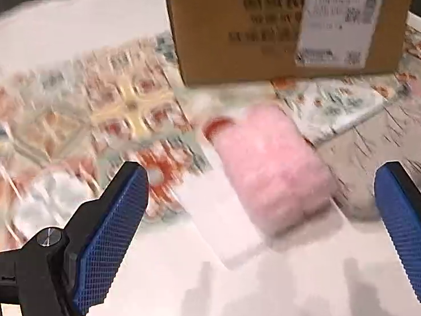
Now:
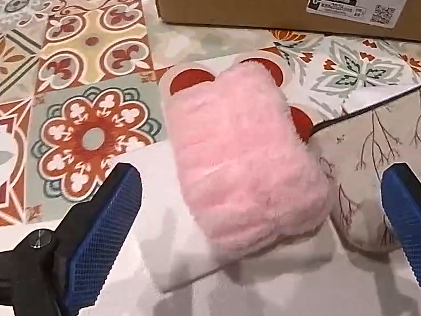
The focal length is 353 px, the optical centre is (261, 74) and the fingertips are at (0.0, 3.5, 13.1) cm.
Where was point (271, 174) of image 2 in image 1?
[294, 175]
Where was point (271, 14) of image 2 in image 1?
[270, 70]
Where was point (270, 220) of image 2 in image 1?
[297, 205]
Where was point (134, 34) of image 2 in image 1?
[166, 98]
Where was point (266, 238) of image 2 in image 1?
[295, 218]
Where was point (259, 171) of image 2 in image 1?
[285, 171]
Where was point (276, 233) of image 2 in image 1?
[302, 214]
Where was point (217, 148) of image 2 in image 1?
[257, 165]
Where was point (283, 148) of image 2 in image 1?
[300, 157]
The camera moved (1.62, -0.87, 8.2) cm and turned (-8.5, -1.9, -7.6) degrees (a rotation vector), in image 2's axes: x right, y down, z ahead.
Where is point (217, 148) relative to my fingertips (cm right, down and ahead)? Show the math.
Match in image 1: (257, 165)
Lens distortion: small
Corrected for the turn = (257, 165) rotated by (8.5, 1.9, 7.6) degrees = (260, 110)
Disparity in x = 260 - 217 = 43 px
Pixels from centre = 260 - 261 = -1 px
Depth = (focal length * move right - pixels from centre * move ahead) / disparity = (353 * 1.62 - (-1) * 8.2) / 43 = (571.86 - (-8.2)) / 43 = 580.06 / 43 = 13.5 cm
Right of the camera = (x - centre x) * depth / focal length = (217 - 261) * 13.5 / 353 = -1.7 cm
Down from the camera = (y - centre y) * depth / focal length = (148 - 74) * 13.5 / 353 = 2.8 cm
From the fingertips = (right, down, depth) - fingertips = (-1.7, 2.8, 13.5) - (0.0, 3.5, 13.1) = (-1.7, -0.7, 0.4) cm
Is that point where the fingertips would close? maybe
